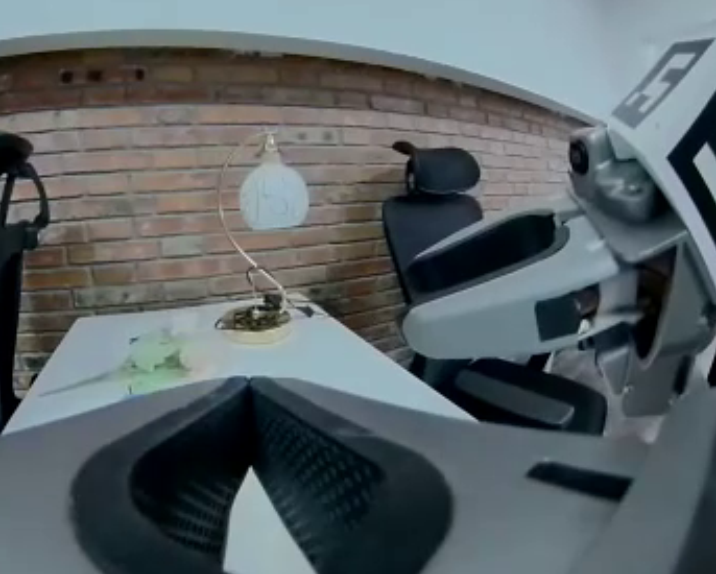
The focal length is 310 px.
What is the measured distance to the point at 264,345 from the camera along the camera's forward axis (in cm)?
58.9

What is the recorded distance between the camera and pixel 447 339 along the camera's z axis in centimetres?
14.5

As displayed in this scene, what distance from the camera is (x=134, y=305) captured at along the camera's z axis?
68.3 cm

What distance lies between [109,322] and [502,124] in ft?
5.340

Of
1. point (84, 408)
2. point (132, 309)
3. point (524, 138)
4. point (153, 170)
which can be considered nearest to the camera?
point (84, 408)

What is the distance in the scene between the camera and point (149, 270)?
68.4cm

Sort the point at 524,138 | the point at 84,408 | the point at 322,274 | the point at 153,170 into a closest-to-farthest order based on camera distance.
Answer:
1. the point at 84,408
2. the point at 153,170
3. the point at 322,274
4. the point at 524,138

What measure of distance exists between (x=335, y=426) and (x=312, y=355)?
50.5cm

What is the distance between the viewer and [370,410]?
9.1cm

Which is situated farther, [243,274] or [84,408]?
[243,274]

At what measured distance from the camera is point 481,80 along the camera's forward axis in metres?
1.037

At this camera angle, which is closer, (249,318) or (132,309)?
(249,318)

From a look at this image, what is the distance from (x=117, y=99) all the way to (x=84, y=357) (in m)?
0.625

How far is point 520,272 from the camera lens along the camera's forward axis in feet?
0.444

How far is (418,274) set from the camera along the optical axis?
0.215 meters

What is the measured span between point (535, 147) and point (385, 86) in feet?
3.176

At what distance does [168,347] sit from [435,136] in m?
1.090

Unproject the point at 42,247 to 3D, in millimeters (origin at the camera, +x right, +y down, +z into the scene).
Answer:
(-753, -65, 512)

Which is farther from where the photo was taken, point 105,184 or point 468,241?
point 105,184

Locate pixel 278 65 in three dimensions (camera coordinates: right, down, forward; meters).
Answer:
(-0.187, -0.617, 0.727)

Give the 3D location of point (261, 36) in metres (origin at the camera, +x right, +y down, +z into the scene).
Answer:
(-0.188, -0.588, 0.573)

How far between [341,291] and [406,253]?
284mm

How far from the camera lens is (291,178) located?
0.521 meters
